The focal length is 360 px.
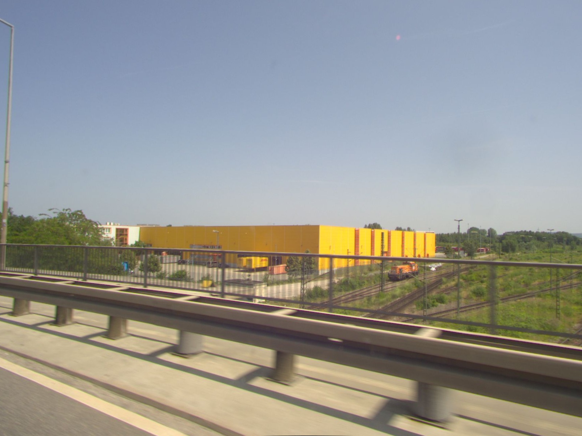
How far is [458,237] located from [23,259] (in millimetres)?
43115

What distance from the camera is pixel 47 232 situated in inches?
1628

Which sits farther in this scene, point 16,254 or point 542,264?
point 16,254

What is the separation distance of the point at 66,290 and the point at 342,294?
62580 mm

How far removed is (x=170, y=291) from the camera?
8.44 metres

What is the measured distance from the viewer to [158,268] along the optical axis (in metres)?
8.45

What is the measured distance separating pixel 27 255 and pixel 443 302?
5775 cm

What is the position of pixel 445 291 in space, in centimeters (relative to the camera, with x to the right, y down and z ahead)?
(3126, 1435, 7038)

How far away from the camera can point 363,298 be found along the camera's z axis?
6166 centimetres

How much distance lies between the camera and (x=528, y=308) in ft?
167

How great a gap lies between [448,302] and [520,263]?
2330 inches

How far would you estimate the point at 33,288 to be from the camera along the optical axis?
17.9 feet

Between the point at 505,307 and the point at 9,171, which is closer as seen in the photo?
the point at 9,171

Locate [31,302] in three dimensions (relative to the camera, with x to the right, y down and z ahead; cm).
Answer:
(-445, 140, 630)

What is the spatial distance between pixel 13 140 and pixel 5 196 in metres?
1.93

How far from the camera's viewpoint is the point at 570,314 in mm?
47961

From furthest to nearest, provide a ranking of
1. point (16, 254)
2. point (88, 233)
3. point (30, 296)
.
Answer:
point (88, 233), point (16, 254), point (30, 296)

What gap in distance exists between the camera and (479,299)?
200 feet

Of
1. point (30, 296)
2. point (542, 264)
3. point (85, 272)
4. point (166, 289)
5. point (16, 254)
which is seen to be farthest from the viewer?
point (16, 254)

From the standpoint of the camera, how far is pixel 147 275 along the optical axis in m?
8.71

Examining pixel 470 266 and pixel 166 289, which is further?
pixel 166 289

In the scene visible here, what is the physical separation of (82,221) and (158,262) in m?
47.9

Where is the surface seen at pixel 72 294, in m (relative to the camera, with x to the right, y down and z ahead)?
(-2.92, 0.99, 4.91)
